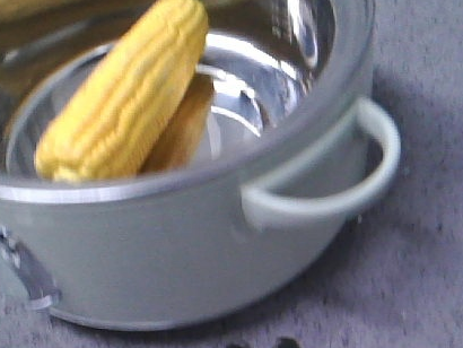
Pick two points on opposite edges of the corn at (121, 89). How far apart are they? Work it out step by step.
Real size ≈ 4.5 cm
Edge pixels: (96, 69), (165, 125)
Size in pixels = √((165 − 96)² + (125 − 69)²) = 89 px
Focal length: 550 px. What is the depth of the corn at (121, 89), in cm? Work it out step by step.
Depth = focal length × real size / size in pixels = 550 × 4.5 / 89 = 27.8 cm
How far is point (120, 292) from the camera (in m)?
0.250
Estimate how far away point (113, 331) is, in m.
0.313
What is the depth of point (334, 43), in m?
0.242
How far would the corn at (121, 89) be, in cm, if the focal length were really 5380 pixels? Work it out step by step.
Depth = focal length × real size / size in pixels = 5380 × 4.5 / 89 = 272.0 cm
